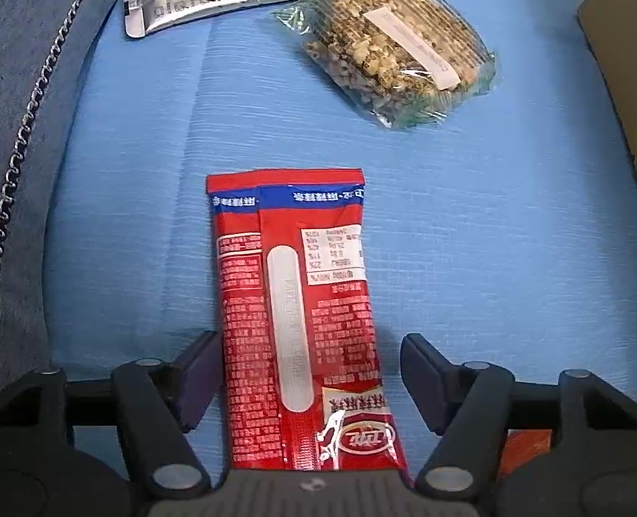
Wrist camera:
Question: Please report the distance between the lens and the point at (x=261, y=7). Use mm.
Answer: approx. 224 mm

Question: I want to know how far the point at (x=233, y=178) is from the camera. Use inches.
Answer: approx. 7.3 in

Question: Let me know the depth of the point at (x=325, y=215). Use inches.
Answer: approx. 7.1 in

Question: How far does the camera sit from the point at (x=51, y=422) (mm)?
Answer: approx. 68 mm

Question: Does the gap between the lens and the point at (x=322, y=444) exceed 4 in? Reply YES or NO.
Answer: YES

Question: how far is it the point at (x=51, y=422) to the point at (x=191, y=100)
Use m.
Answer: approx. 0.171 m

